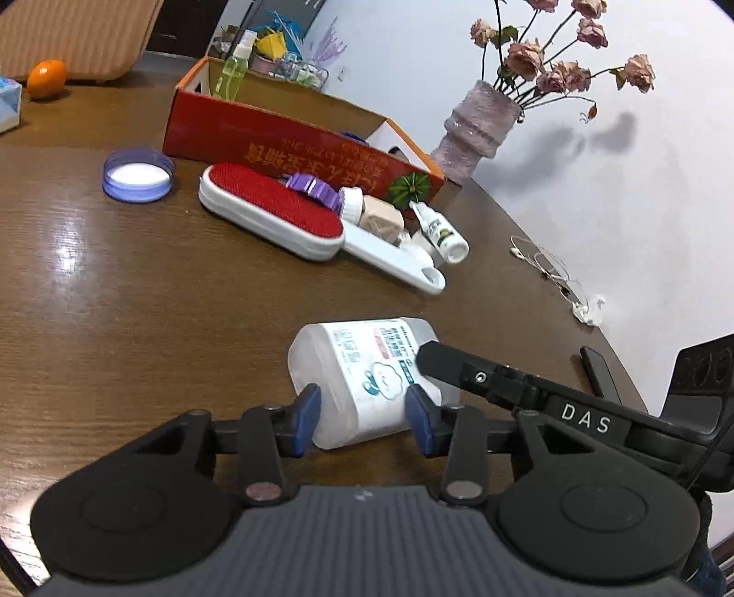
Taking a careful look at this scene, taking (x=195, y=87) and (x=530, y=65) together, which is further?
(x=530, y=65)

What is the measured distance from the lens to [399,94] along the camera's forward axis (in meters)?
1.25

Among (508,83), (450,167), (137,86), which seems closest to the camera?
(137,86)

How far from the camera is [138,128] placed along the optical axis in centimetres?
28.7

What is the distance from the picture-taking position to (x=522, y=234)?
74.2cm

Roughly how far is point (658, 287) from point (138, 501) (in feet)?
2.61

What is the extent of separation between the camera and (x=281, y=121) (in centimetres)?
28.9

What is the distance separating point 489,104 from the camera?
1.956 ft

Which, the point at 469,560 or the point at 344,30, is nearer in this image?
the point at 469,560

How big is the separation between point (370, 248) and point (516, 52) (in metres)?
0.46

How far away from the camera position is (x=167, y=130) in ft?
0.84

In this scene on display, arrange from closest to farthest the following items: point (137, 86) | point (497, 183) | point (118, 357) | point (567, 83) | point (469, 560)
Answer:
point (469, 560), point (118, 357), point (137, 86), point (567, 83), point (497, 183)

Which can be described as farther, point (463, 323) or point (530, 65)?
point (530, 65)

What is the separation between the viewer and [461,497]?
2.22 inches

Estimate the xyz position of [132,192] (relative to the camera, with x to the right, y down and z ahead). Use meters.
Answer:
(-0.184, -0.090, 0.215)

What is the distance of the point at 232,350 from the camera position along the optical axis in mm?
186

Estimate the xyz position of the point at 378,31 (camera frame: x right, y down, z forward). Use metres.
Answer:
(0.069, -1.455, 1.396)

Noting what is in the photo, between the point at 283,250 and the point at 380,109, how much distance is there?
1360 mm

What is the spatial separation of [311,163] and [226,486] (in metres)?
0.31

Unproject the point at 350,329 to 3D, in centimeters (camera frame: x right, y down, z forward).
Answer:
(-0.7, 1.1, 16.5)

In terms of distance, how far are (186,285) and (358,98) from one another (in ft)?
5.42

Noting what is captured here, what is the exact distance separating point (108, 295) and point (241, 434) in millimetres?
149

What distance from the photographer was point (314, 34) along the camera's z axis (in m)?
2.08
